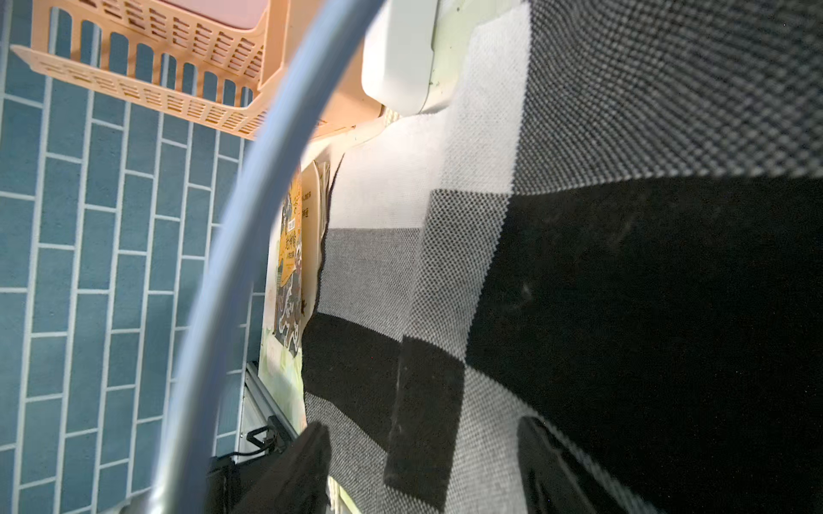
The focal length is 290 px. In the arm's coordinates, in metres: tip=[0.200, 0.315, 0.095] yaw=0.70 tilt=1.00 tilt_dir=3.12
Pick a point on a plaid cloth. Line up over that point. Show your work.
Plaid cloth: pixel (572, 270)
Spot straight below the gripper: (500, 402)
Error right in the image ≈ 0.033 m
Error up in the image ≈ 0.050 m
Image right, in the arm's axes = (cos(yaw), sin(yaw)) = (cos(0.70), sin(0.70)) = (0.765, 0.644)
Image up, in the arm's axes = (-sin(yaw), cos(yaw)) = (-0.644, 0.765)
Move = error right × image right + error up × image up = 0.033 × (0.765, 0.644) + 0.050 × (-0.644, 0.765) = (-0.007, 0.060) m
Goal = tip + move = (0.200, 0.315) + (-0.007, 0.060) = (0.193, 0.375) m
Length of the move = √((-0.007)² + 0.060²) = 0.060 m
Lined up already (within 0.02 m)? 0.060 ≥ 0.02, so no
